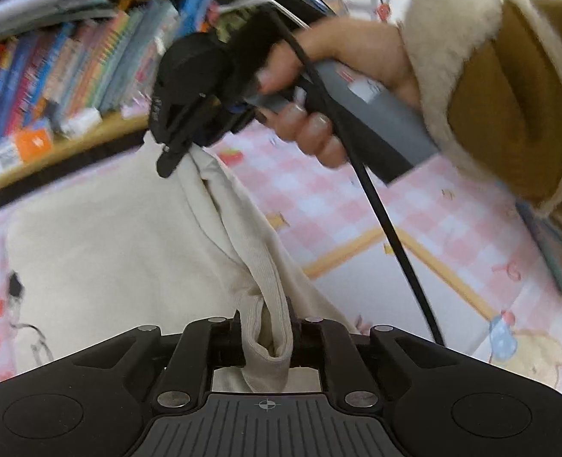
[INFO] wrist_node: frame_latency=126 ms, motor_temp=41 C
Between the cream garment at pixel <109, 241> and point <334, 58>, which is nearer the lens?
Point <334, 58>

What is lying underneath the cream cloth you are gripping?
A pink checked tablecloth

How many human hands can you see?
You can see one human hand.

What depth would a depth sensor at the camera report for point <403, 198>? A rough figure will do.
32 cm

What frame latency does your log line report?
126 ms

In this image, which is closer: point <374, 68> or point <343, 228>?
Point <374, 68>

What is the distance between the camera and the pink checked tablecloth at pixel <311, 198>? A rough figure will do.
33 cm

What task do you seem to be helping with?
Folding a garment

